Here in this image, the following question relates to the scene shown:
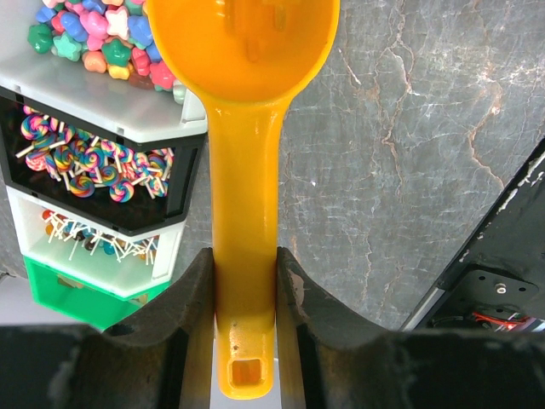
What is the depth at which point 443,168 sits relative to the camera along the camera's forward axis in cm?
33.1

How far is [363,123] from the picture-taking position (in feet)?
1.05

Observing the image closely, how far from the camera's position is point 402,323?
0.48 m

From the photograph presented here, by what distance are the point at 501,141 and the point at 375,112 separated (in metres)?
0.10

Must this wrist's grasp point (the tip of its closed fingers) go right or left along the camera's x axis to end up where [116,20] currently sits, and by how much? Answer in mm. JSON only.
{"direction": "left", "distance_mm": 111}

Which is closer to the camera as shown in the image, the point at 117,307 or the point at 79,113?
the point at 79,113

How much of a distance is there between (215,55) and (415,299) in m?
0.41

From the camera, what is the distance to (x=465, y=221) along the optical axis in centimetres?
36.1

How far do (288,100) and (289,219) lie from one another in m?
0.30

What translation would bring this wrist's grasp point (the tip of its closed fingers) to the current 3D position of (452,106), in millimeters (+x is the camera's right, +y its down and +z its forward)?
(152, -96, 147)

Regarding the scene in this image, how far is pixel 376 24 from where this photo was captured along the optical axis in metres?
0.27

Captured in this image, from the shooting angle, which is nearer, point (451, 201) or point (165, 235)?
point (451, 201)

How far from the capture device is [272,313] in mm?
133

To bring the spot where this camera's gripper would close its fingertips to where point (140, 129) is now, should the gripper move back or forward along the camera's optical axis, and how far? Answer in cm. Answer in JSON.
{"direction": "forward", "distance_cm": 13.3}

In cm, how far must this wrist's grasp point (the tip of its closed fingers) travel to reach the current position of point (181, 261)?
37.7

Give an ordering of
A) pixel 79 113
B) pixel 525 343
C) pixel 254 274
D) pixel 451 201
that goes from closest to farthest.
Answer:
pixel 525 343
pixel 254 274
pixel 79 113
pixel 451 201

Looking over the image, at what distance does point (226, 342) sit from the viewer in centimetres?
13.2

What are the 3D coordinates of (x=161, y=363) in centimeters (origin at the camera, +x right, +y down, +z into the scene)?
(-1.4, 2.1, 4.7)

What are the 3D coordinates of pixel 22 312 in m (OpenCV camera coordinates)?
(-0.480, 0.207, 0.673)

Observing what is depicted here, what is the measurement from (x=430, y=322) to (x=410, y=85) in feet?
0.97

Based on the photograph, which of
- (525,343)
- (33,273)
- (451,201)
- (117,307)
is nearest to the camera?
(525,343)

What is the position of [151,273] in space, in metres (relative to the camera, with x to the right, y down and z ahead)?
(-0.157, 0.089, 0.466)

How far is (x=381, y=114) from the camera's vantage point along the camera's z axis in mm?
312

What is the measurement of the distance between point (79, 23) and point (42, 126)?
0.363 feet

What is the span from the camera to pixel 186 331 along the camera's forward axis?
6.8 centimetres

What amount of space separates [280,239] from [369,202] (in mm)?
114

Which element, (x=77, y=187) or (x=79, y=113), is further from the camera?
(x=77, y=187)
